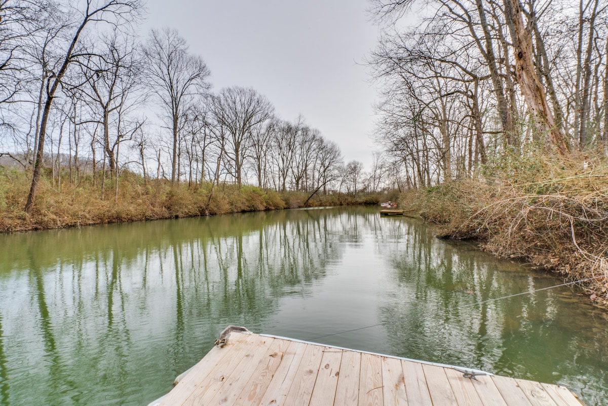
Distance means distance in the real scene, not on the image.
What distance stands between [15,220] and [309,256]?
503 inches

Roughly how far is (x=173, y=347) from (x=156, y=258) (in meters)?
5.18

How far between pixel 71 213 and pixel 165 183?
8.84 metres

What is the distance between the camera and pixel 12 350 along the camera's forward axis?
3.01 meters

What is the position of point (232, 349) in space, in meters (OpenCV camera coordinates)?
(-0.62, 1.28, 2.37)

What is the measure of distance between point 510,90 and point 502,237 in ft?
15.5

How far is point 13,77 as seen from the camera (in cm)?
1008

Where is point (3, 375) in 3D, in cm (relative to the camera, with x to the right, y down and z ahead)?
(-286, 164, 259)

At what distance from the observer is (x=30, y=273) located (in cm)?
589

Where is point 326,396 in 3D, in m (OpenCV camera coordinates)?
(0.15, 1.24, 1.76)

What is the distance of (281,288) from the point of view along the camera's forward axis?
5250mm

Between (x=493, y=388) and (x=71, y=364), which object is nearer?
(x=493, y=388)

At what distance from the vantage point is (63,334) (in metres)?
3.40

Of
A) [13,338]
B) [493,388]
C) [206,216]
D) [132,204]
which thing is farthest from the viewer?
[206,216]

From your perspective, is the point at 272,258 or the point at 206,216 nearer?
the point at 272,258

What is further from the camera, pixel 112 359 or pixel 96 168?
pixel 96 168

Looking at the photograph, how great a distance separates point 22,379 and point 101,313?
5.18ft

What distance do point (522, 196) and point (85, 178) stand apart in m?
24.8

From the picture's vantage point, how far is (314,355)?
2254 millimetres

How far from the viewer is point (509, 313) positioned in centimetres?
403

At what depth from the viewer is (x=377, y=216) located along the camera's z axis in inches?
960

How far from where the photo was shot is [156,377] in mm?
2562

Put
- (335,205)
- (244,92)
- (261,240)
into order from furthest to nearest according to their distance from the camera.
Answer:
(335,205) → (244,92) → (261,240)
